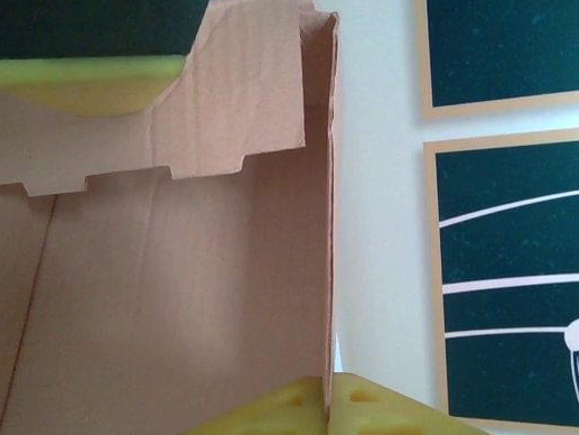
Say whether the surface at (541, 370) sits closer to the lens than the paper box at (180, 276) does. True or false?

false

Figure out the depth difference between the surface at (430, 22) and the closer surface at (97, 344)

about 10 inches

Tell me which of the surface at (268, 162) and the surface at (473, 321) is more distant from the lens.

the surface at (473, 321)

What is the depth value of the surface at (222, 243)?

about 5 inches

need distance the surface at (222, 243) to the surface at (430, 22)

about 14 inches

